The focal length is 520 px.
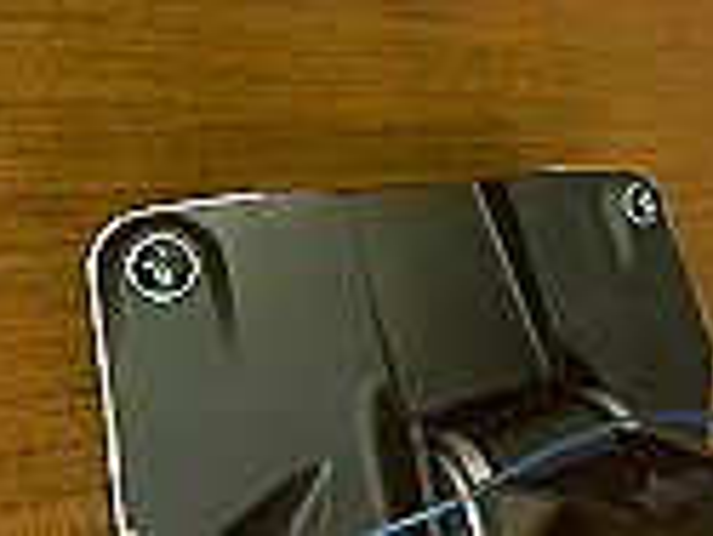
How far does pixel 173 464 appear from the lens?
42.2cm

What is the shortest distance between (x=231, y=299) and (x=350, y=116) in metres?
0.45

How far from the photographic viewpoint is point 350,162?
0.65m

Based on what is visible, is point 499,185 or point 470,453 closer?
point 470,453

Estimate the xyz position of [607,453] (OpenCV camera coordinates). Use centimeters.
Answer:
(19.6, 14.5, 38.8)

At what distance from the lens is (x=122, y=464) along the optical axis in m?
0.41

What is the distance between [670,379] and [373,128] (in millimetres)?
536

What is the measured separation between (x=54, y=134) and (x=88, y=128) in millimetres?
41

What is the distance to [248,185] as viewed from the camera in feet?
2.00

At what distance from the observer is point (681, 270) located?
615 millimetres

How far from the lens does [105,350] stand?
42.5 centimetres

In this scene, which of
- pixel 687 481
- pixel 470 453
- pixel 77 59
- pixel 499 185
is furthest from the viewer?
pixel 77 59

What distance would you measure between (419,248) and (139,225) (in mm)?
274

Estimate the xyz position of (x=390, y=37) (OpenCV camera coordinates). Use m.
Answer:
(0.055, -0.362, 0.808)

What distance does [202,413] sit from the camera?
1.426 feet

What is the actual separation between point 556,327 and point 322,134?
45.0 cm

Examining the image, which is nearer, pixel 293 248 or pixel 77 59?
pixel 293 248

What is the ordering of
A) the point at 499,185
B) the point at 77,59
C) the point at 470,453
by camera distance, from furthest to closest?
the point at 77,59 → the point at 499,185 → the point at 470,453

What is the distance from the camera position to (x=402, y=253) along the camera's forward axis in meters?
0.56

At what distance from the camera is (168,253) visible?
0.45 meters

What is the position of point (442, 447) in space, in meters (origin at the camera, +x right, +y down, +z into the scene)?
(0.070, 0.146, 0.416)

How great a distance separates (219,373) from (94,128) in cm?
47.7

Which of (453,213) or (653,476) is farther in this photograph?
(453,213)
